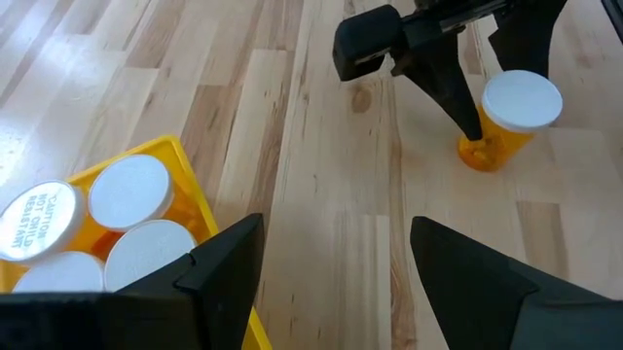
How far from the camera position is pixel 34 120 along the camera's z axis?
0.951 ft

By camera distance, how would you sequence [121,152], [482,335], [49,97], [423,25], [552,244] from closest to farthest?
[482,335]
[423,25]
[552,244]
[121,152]
[49,97]

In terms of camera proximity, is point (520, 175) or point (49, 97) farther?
point (49, 97)

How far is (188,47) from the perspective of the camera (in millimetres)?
326

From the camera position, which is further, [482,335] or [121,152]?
[121,152]

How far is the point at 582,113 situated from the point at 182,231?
1.101ft

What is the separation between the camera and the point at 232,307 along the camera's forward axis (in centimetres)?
7.7

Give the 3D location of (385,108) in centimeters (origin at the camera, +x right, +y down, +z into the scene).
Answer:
(6.5, -6.2, 28.3)

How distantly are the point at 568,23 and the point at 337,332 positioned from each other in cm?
38.2

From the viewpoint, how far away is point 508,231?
0.755ft

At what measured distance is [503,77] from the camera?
0.679ft

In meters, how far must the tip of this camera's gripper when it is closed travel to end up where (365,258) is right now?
0.12

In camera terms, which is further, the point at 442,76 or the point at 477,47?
the point at 477,47

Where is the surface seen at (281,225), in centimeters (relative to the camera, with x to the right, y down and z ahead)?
(-2.4, 3.5, 23.8)

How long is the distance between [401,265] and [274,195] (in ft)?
0.35

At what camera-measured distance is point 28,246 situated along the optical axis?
0.525ft

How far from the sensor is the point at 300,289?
0.711ft

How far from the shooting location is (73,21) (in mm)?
350

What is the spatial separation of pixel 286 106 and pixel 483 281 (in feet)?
0.80

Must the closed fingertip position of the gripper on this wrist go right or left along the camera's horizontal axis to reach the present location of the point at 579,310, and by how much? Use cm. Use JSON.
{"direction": "right", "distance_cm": 3.0}

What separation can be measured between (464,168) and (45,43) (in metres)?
0.44

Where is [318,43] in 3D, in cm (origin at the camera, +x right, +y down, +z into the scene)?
(0.5, -13.8, 32.3)

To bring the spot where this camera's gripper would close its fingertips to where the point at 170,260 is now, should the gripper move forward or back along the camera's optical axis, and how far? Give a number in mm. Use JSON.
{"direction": "forward", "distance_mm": 50}

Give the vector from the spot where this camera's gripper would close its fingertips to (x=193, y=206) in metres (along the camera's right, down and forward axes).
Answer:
(-0.080, -0.002, 0.075)

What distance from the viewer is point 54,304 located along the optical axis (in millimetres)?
35

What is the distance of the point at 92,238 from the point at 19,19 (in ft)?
1.14

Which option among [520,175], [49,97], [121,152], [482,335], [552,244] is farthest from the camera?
[49,97]
